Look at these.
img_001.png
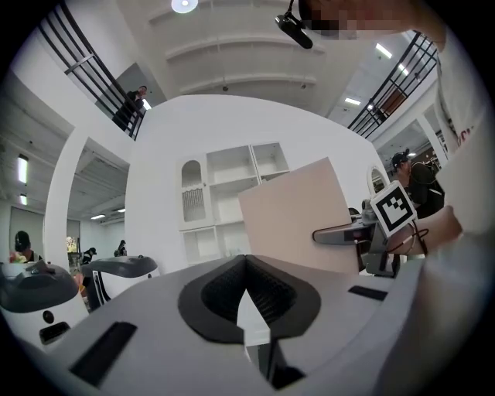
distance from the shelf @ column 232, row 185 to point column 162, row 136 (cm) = 134
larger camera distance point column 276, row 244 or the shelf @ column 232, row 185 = shelf @ column 232, row 185
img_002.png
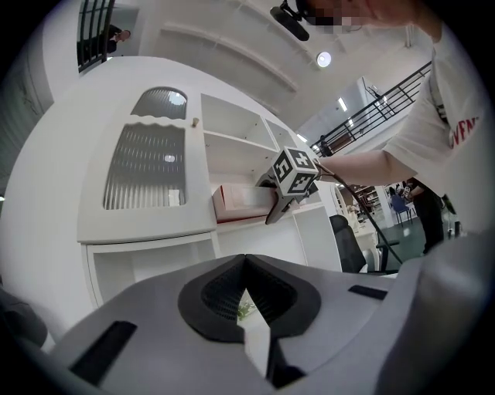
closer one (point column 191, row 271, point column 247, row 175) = point column 191, row 271
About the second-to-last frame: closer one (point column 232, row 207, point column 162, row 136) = point column 232, row 207
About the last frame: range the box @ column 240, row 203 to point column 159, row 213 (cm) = 16
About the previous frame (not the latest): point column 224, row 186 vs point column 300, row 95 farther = point column 300, row 95
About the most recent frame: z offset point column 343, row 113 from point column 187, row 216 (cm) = 340
